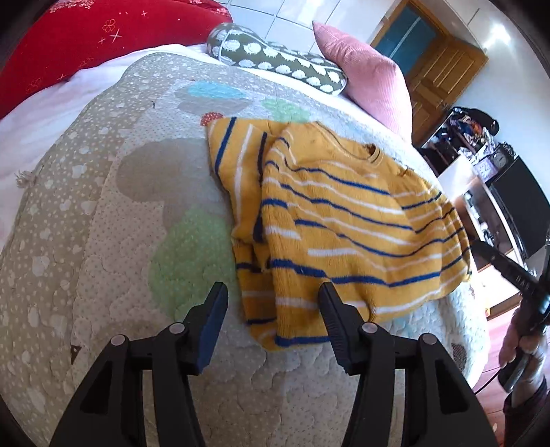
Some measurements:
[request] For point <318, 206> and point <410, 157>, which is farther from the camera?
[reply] point <410, 157>
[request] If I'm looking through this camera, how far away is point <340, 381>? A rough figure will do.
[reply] 12 cm
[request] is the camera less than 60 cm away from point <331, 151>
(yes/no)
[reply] yes
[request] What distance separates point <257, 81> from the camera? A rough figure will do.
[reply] 34 cm
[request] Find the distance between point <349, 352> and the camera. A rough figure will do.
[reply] 7 cm
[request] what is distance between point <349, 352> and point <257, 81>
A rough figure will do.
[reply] 44 cm
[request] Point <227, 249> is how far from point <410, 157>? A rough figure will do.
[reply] 61 cm
